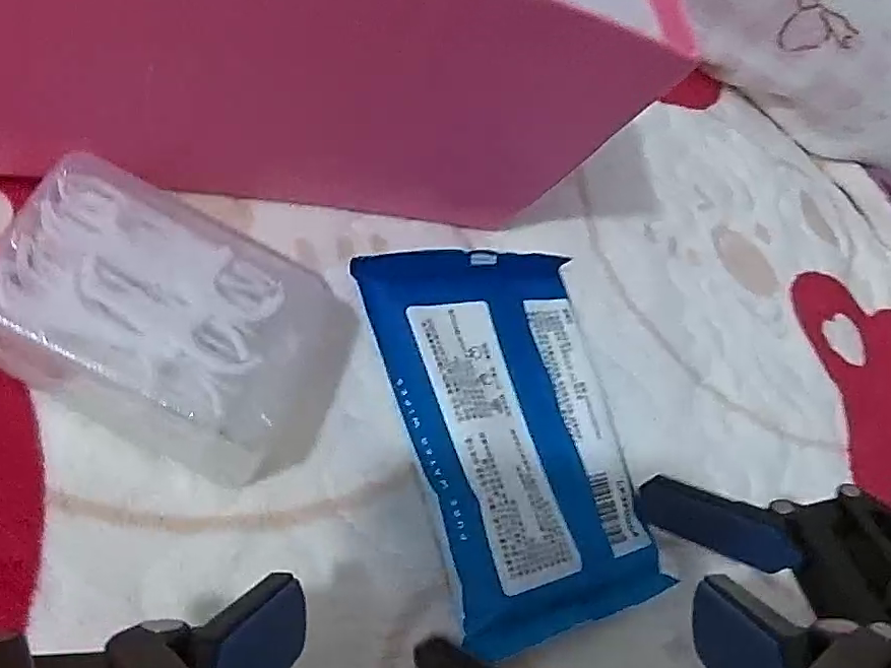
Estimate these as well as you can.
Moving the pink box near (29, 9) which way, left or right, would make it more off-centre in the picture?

left

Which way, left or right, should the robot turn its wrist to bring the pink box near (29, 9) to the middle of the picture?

left

